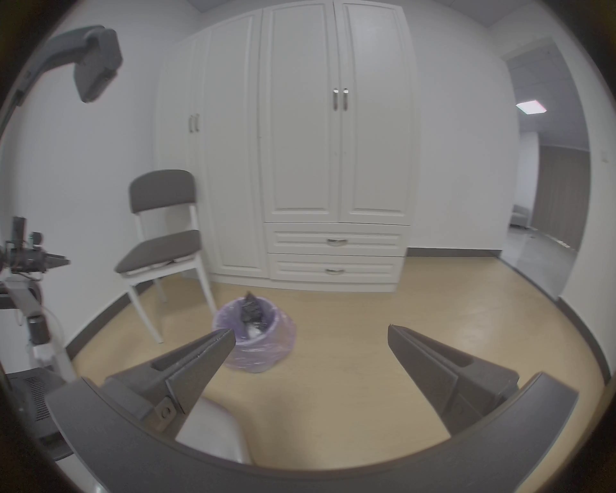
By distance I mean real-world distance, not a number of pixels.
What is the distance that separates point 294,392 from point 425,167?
5.518ft

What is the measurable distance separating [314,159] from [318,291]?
760 mm

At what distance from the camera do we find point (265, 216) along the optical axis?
2.858 feet

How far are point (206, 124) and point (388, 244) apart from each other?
120.3cm

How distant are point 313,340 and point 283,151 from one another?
0.899m

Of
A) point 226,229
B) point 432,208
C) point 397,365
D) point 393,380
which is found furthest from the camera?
point 432,208

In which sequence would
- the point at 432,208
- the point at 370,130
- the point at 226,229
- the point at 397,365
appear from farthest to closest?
the point at 432,208 → the point at 226,229 → the point at 370,130 → the point at 397,365

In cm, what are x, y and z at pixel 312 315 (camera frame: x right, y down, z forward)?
(2.1, 36.3, 84.3)

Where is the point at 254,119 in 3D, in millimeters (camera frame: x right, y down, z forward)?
(-266, -626, 677)

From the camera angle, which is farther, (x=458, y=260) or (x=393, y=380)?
(x=458, y=260)

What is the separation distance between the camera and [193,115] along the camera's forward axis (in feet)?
2.195

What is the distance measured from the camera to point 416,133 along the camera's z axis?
0.615 metres

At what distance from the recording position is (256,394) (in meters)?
0.457

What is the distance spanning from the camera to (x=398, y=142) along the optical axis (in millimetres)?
650

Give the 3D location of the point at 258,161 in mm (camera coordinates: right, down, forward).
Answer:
(-249, -426, 761)

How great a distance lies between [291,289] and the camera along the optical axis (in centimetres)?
105.4

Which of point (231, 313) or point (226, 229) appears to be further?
point (226, 229)

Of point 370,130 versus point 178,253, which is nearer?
point 178,253

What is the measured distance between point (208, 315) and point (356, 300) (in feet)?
2.847

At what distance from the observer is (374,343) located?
66.4cm

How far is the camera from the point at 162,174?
683mm

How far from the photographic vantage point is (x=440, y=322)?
2.332 feet

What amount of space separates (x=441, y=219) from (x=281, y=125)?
150.8 cm
